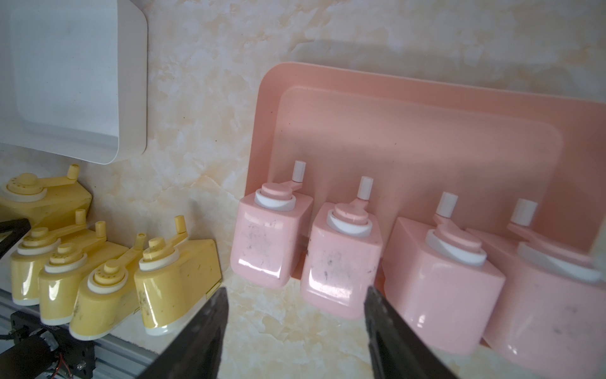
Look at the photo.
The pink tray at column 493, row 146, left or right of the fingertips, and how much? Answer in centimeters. 17.4 right
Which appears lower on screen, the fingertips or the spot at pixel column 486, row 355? the spot at pixel column 486, row 355
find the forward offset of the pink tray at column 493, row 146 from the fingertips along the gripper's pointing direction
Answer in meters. 0.120
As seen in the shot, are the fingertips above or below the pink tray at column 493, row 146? below
